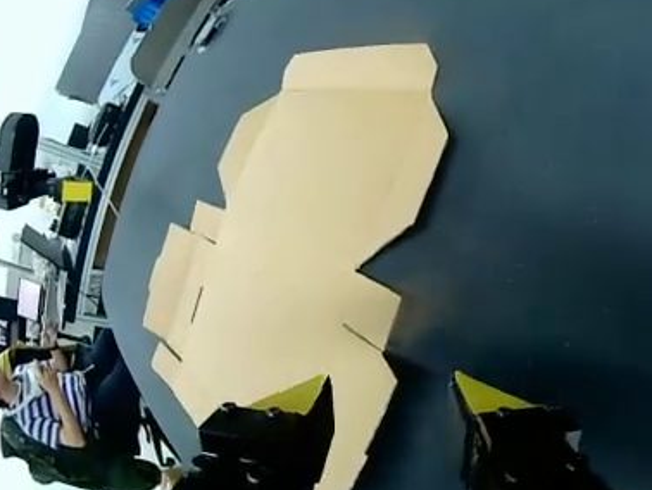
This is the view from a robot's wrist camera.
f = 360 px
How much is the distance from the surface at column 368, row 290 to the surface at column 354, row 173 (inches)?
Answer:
Roughly 3.6 inches
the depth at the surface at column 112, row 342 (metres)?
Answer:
Roughly 1.643 metres
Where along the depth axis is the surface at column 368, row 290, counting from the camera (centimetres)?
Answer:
Roughly 23.6 centimetres
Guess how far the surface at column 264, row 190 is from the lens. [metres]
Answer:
Roughly 0.341 metres
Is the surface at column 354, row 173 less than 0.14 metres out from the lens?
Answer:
No
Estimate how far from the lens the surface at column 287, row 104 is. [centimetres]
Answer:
Roughly 35.7 centimetres
